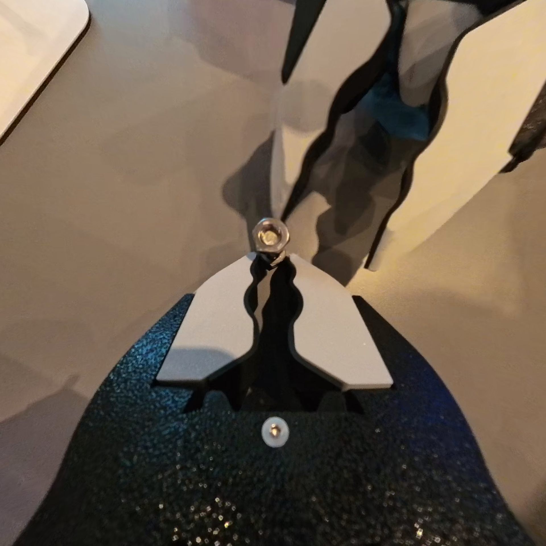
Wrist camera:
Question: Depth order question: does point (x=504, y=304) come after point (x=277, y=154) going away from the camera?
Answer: Yes.

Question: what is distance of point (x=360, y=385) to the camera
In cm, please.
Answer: 6.3 cm.

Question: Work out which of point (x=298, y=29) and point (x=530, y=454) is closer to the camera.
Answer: Point (x=298, y=29).

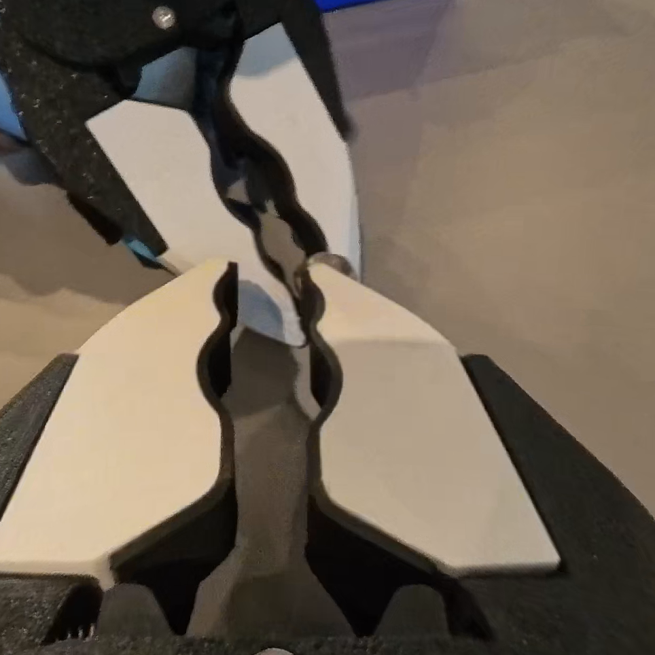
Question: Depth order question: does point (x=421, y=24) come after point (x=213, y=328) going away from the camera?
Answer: Yes.

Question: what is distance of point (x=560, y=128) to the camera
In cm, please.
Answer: 24.3 cm.

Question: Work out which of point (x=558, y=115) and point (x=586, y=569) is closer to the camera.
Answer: Point (x=586, y=569).

